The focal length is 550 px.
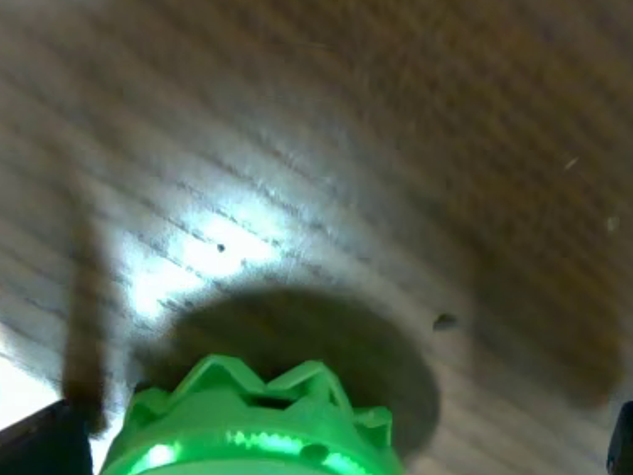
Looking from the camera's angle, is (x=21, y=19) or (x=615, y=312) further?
(x=615, y=312)

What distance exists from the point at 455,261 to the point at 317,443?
3.2 cm

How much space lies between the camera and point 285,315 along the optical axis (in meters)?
0.085

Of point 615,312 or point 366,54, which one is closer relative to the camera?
point 366,54

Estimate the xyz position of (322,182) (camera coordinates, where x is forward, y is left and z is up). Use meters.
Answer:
(0.073, -0.001, 0.007)

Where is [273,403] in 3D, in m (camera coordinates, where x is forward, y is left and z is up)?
(0.084, 0.006, -0.025)

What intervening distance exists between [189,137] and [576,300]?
0.062 meters

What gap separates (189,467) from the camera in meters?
0.072

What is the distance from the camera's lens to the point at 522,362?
3.55 inches

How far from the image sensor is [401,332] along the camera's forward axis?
3.42 inches

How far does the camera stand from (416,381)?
93 millimetres

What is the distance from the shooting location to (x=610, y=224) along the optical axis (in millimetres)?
75

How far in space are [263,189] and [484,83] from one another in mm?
31

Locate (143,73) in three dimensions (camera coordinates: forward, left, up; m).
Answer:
(0.065, 0.020, 0.019)

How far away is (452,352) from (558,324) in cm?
1.7

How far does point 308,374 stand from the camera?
8.7 cm

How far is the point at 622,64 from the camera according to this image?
2.51 inches

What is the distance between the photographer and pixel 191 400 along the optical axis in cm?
8.3

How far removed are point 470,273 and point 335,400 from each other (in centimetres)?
2.9

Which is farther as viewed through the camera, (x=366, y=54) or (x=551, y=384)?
(x=551, y=384)
